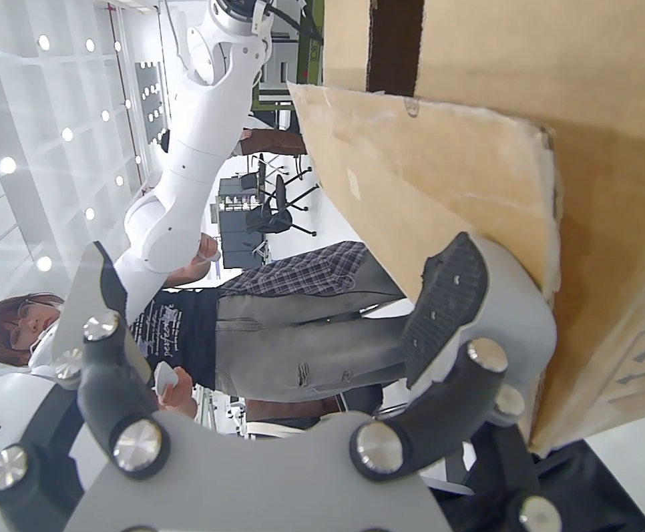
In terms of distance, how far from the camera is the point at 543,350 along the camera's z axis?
3.11 inches

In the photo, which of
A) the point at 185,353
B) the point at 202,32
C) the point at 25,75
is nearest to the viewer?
the point at 202,32

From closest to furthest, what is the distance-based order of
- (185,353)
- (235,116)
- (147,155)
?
1. (235,116)
2. (185,353)
3. (147,155)

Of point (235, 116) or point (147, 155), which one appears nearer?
point (235, 116)

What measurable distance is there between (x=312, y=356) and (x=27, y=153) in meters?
6.47

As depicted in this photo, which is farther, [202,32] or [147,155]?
[147,155]

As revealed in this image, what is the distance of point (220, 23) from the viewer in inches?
12.28

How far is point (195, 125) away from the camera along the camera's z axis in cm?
38.1

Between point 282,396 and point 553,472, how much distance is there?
56.3 cm

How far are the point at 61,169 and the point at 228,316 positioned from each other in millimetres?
6704

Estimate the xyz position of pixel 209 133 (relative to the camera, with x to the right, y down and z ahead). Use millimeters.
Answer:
(-152, -177, 396)

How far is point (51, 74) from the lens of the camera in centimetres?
458.8

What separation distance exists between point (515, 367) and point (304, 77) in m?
1.92

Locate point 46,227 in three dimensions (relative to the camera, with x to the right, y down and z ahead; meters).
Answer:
(-5.020, -0.633, 4.998)

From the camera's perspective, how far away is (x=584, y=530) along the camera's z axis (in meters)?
0.59

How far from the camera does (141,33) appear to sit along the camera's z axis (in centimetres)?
593.2

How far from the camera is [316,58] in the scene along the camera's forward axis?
5.077 feet

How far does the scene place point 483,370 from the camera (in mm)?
72

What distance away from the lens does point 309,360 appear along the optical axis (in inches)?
32.91

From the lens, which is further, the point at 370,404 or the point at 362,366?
the point at 370,404

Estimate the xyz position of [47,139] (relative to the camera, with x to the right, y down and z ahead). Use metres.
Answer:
(-4.983, -2.243, 4.790)

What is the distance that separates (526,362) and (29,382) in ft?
1.78

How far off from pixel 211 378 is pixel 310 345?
0.886 feet
